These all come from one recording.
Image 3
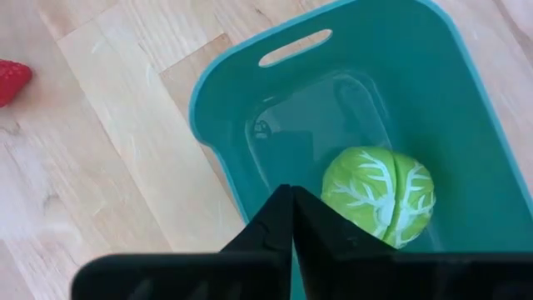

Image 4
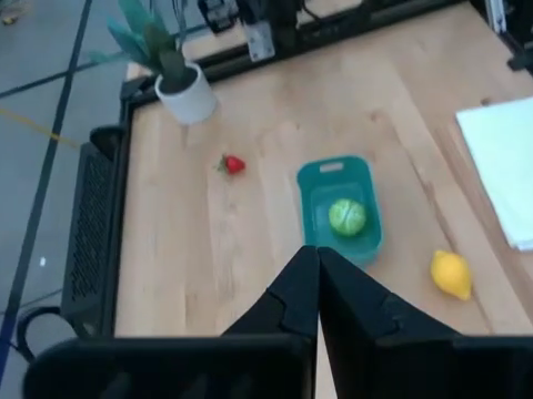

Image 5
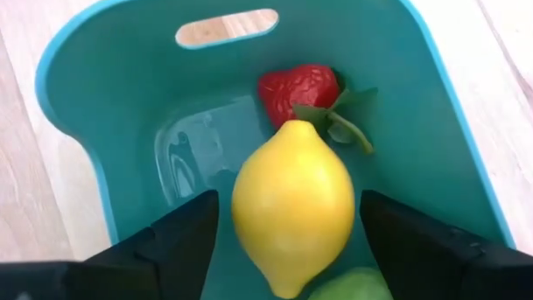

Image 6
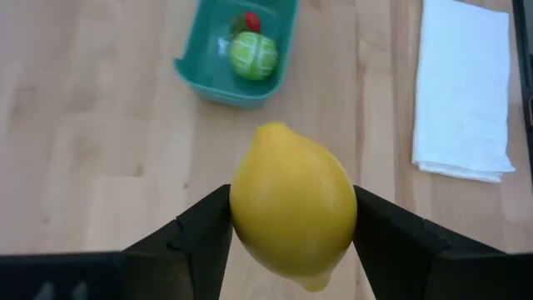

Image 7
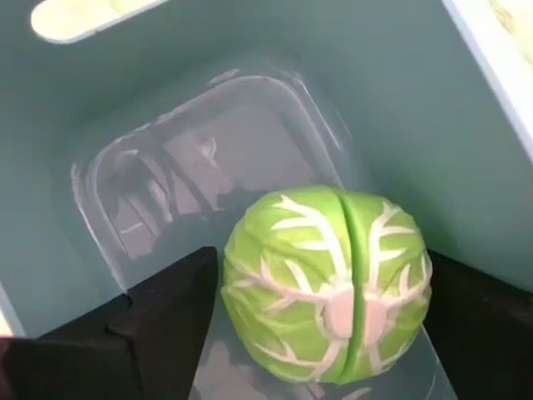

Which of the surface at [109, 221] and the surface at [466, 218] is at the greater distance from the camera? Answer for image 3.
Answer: The surface at [109, 221]
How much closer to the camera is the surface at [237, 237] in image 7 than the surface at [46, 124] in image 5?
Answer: 33 mm
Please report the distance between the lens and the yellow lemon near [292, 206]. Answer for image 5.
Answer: 84 mm
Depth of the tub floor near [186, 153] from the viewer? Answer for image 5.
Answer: 121 mm
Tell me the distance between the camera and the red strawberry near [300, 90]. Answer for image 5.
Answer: 108 mm
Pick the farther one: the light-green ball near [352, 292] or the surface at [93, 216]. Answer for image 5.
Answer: The surface at [93, 216]
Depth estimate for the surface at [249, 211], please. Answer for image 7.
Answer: 90 mm
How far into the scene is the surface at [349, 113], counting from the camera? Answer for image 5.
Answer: 111 mm
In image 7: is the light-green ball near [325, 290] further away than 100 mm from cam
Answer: No
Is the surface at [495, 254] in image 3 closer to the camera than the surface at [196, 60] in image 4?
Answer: Yes
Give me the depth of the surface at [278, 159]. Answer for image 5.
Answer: 90 mm
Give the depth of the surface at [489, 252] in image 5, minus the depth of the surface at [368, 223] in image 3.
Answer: -55 mm
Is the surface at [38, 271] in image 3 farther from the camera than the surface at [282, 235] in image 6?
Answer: Yes
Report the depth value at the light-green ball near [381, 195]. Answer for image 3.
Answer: 113 mm
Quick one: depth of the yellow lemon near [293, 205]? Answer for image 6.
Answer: 79 mm
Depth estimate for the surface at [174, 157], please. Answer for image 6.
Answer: 288 mm
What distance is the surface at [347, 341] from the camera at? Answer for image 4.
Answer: 72 mm
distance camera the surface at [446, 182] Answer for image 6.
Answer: 319 mm
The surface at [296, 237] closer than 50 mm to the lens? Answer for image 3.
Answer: No
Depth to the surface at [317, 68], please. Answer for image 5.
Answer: 110 mm
